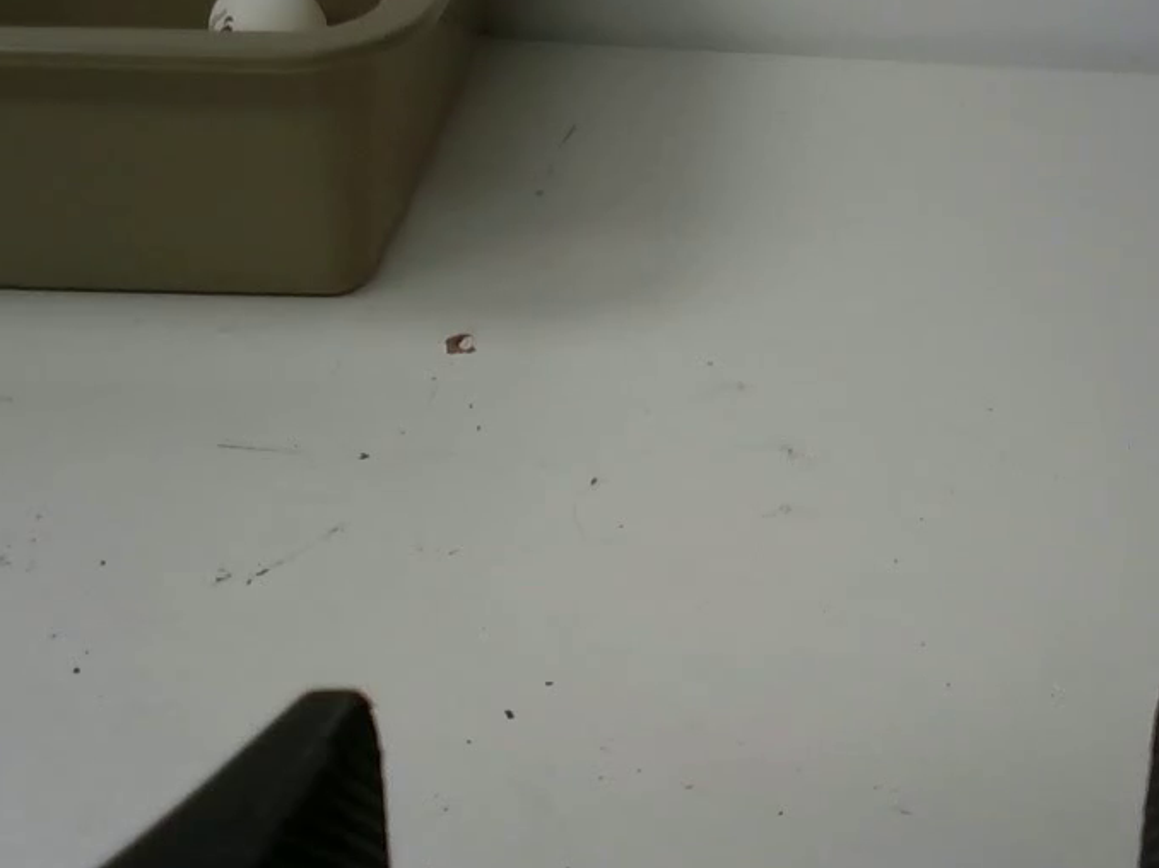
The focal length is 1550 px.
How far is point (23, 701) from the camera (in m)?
0.325
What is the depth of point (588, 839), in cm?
29.2
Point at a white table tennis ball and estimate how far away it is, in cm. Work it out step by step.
Pixel: (260, 2)
Edge pixels: (214, 3), (317, 3)
Span in the image = 317 - 214 = 103 px
Physical span: about 3.4 cm
Distance from the camera = focal length * physical span / span in the image = 1550 * 3.4 / 103 = 51.2 cm
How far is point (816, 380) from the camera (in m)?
0.412
